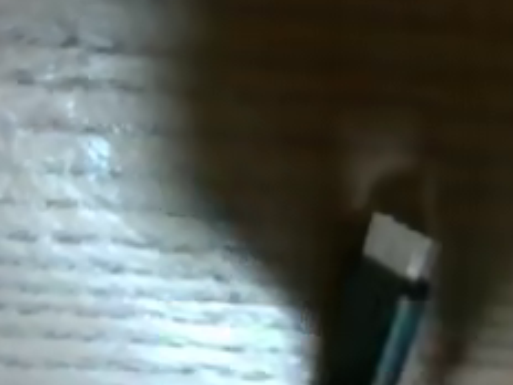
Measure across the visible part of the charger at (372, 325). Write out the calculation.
Real size ≈ 1.0 cm
Opposite edges: (341, 315), (415, 340)
Apparent size = √((415 − 341)² + (340 − 315)²) = 78 px
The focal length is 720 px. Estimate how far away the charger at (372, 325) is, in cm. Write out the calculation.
Distance from the camera = focal length × real size ÷ apparent size = 720 × 1.0 ÷ 78 = 9.2 cm
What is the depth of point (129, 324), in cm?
9.7
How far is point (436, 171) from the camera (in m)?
0.089
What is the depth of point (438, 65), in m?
0.082
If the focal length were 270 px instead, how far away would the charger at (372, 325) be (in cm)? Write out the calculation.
Distance from the camera = focal length × real size ÷ apparent size = 270 × 1.0 ÷ 78 = 3.5 cm
